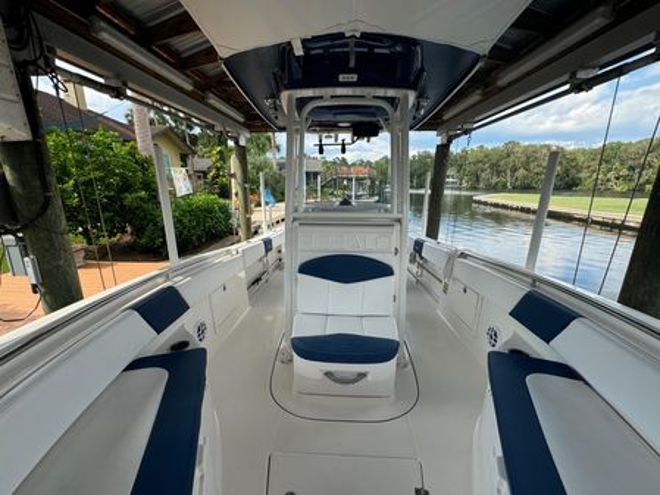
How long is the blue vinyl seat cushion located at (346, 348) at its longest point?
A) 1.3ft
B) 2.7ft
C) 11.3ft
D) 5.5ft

B

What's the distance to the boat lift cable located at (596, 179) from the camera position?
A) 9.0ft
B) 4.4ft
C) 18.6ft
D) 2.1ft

A

